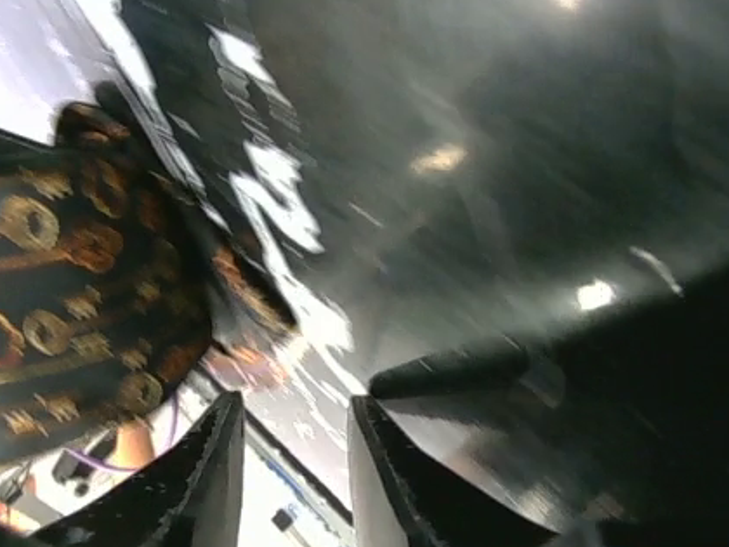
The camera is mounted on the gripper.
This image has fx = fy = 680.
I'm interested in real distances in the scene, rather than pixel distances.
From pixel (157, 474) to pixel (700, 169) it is 7.7 cm.
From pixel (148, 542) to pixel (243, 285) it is 9.8 cm.
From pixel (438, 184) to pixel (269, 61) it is 2.6 cm.
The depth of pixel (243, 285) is 15.9 cm.
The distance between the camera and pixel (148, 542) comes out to 6.5 cm.
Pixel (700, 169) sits 4.4 cm from the camera.
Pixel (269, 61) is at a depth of 7.8 cm.
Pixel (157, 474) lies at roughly 9.2 cm from the camera.
